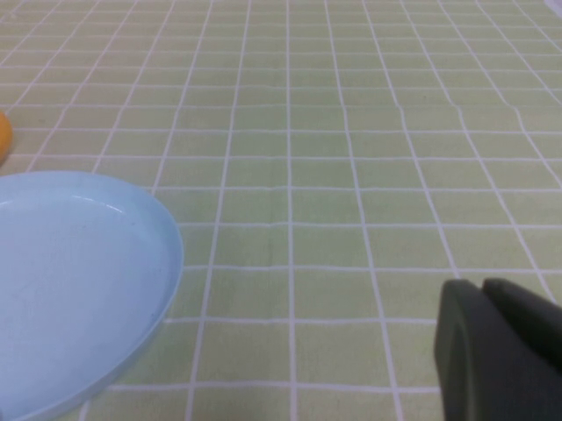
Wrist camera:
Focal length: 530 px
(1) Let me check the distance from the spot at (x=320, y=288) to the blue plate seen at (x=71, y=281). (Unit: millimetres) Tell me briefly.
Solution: The distance of the spot at (x=320, y=288) from the blue plate seen at (x=71, y=281) is about 137mm.
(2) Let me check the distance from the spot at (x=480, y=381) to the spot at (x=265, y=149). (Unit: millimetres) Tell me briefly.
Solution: The distance of the spot at (x=480, y=381) from the spot at (x=265, y=149) is about 333mm.
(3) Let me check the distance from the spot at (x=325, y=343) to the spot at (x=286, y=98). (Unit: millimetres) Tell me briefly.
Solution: The distance of the spot at (x=325, y=343) from the spot at (x=286, y=98) is about 255mm.
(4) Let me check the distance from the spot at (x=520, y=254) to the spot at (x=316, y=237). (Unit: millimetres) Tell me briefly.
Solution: The distance of the spot at (x=520, y=254) from the spot at (x=316, y=237) is about 123mm.
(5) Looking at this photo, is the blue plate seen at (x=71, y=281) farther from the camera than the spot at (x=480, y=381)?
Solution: Yes.
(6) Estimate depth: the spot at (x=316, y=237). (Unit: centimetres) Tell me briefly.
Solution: From the lens, the spot at (x=316, y=237) is about 32.6cm away.
